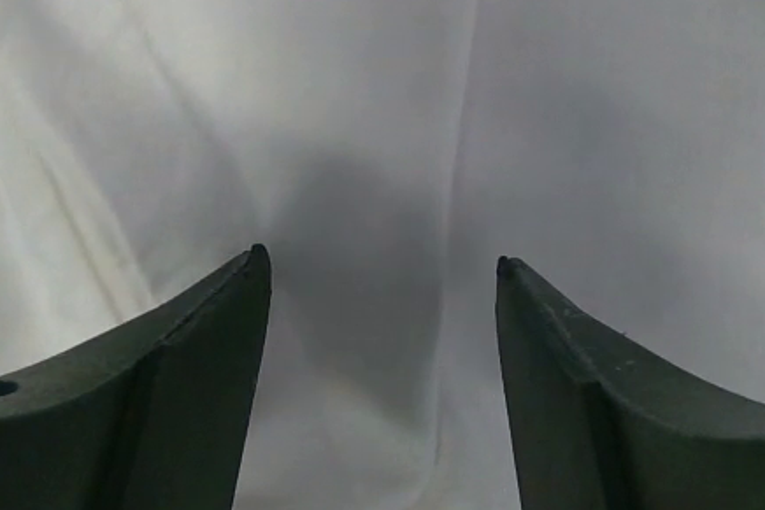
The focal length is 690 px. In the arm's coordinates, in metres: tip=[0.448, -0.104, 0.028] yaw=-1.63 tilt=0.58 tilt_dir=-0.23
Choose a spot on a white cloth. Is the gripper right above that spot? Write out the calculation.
White cloth: pixel (400, 27)
Going straight down, the gripper lands at: (377, 247)
Gap right in the image ≈ 0.005 m
Gap up in the image ≈ 0.050 m
Image right, in the arm's axes = (cos(yaw), sin(yaw)) = (cos(-1.63), sin(-1.63)) = (-0.059, -0.998)
Image up, in the arm's axes = (-sin(yaw), cos(yaw)) = (0.998, -0.059)
Move = gap right × image right + gap up × image up = 0.005 × (-0.059, -0.998) + 0.050 × (0.998, -0.059) = (0.050, -0.008) m
Goal = tip + move = (0.448, -0.104) + (0.050, -0.008) = (0.498, -0.112) m
Distance to move = √(0.050² + (-0.008)²) = 0.051 m
Lined up (within 0.02 m)? 0.051 ≥ 0.02, so no
